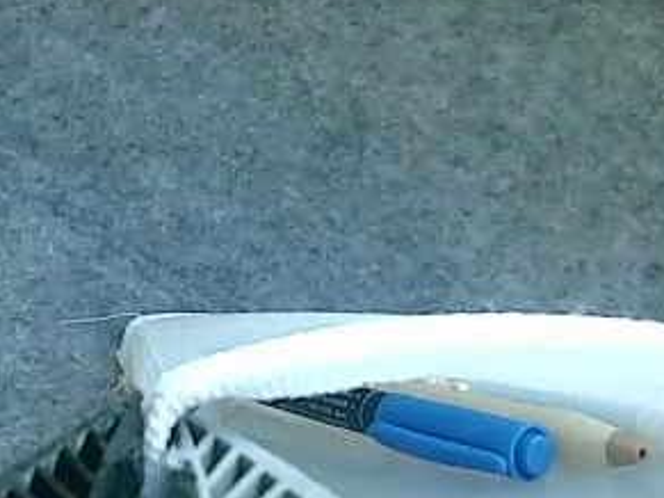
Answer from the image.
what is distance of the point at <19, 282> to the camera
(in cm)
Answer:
The point at <19, 282> appears at a camera distance of 30.7 centimeters.
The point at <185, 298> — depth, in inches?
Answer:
The estimated depth of the point at <185, 298> from the camera is 12.5 inches.
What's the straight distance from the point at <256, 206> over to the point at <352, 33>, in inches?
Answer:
The actual distance between the point at <256, 206> and the point at <352, 33> is close to 3.0 inches.
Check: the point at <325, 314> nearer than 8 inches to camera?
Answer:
no
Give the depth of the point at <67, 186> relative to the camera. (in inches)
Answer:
The point at <67, 186> has a depth from the camera of 12.7 inches.
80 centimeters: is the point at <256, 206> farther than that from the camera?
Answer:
no
